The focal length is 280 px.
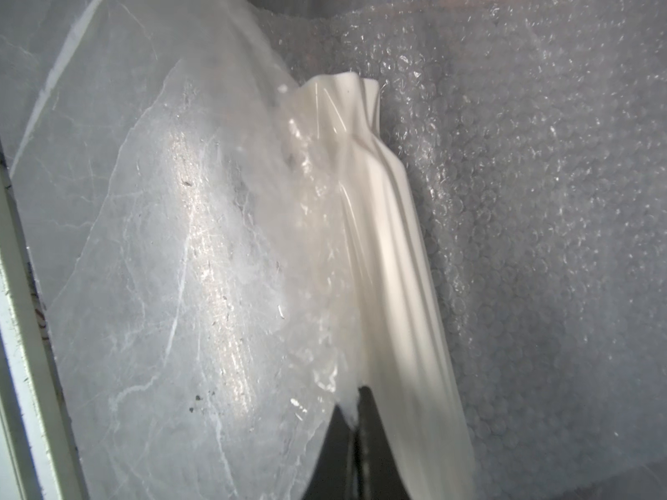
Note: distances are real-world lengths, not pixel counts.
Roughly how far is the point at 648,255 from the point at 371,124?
206 millimetres

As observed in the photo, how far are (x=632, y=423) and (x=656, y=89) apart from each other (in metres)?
0.213

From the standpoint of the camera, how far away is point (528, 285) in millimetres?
177

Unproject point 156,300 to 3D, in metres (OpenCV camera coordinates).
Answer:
(-0.102, 0.027, 0.168)

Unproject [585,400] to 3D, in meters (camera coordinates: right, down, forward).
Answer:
(0.168, 0.093, 0.180)

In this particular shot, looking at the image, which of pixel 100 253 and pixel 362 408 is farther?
pixel 100 253

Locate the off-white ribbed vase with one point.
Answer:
[392, 259]

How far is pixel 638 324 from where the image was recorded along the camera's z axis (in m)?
0.180

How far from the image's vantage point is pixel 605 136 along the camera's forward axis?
0.580 ft

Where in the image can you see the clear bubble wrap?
(561,217)

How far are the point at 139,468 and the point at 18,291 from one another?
0.116m

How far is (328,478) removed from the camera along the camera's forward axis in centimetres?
6.4

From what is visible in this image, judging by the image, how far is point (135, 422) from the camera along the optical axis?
17.0 centimetres

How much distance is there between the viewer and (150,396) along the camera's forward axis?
169mm

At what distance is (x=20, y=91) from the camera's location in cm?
16.3

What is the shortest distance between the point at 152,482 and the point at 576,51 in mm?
364

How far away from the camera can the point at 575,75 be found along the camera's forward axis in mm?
175

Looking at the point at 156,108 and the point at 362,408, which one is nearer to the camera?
the point at 362,408

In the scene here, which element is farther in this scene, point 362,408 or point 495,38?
point 495,38
